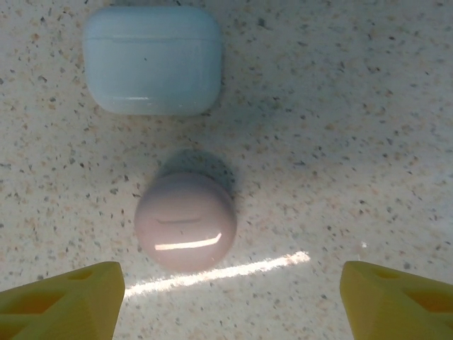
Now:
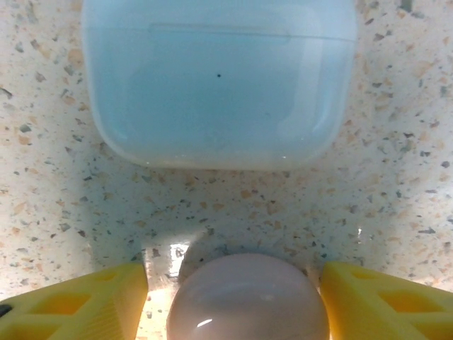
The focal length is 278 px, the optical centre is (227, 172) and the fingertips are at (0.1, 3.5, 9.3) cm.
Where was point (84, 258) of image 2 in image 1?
[82, 182]
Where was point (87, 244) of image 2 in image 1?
[84, 172]
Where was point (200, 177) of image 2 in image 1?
[152, 127]
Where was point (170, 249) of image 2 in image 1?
[135, 176]
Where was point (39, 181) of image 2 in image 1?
[59, 131]
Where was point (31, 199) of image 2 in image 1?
[53, 143]
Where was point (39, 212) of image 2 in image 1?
[57, 151]
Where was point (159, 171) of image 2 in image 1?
[127, 123]
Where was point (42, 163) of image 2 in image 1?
[61, 120]
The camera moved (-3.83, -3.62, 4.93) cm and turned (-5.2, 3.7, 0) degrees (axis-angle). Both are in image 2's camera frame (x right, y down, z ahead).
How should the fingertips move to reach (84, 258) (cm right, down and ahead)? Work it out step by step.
Same point in image 1: (82, 182)
Lens distortion: small
With the camera's turn undone = (82, 182) rotated by (5.2, -3.7, 0) degrees = (58, 157)
Parallax in y = 157 - 258 = -101 px
Pixels from centre = 157 - 172 = -15 px
Depth = (focal length * move down - pixels from centre * move ahead) / parallax = (278 * (-3.62) - (-15) * 4.93) / (-101) = (-1006.36 - (-73.95)) / (-101) = -932.41 / (-101) = 9.2 cm
Right of the camera = (x - centre x) * depth / focal length = (84 - 227) * 9.2 / 278 = -4.7 cm
Down from the camera = (y - centre y) * depth / focal length = (258 - 172) * 9.2 / 278 = 2.8 cm
Offset = (right, down, depth) - fingertips = (-4.7, 2.8, 9.2) - (0.1, 3.5, 9.3) = (-4.8, -0.7, -0.1) cm
Between the fingers? maybe
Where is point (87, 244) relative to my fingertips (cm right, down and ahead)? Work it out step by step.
Same point in image 1: (84, 172)
Lens distortion: small
With the camera's turn undone = (84, 172) rotated by (5.2, -3.7, 0) degrees = (60, 146)
Parallax in y = 146 - 244 = -98 px
Pixels from centre = 146 - 172 = -26 px
Depth = (focal length * move down - pixels from centre * move ahead) / parallax = (278 * (-3.62) - (-26) * 4.93) / (-98) = (-1006.36 - (-128.18)) / (-98) = -878.18 / (-98) = 9.0 cm
Right of the camera = (x - centre x) * depth / focal length = (87 - 227) * 9.0 / 278 = -4.5 cm
Down from the camera = (y - centre y) * depth / focal length = (244 - 172) * 9.0 / 278 = 2.3 cm
Offset = (right, down, depth) - fingertips = (-4.5, 2.3, 9.0) - (0.1, 3.5, 9.3) = (-4.6, -1.2, -0.3) cm
Between the fingers? maybe
